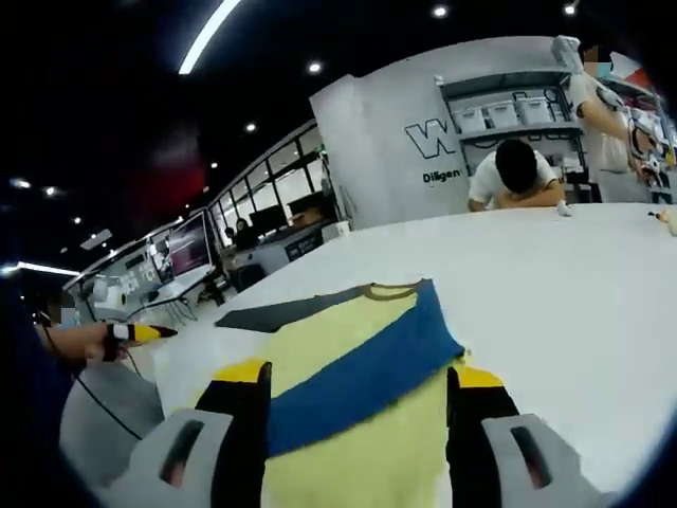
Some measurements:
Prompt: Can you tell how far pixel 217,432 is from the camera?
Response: ~0.040 m

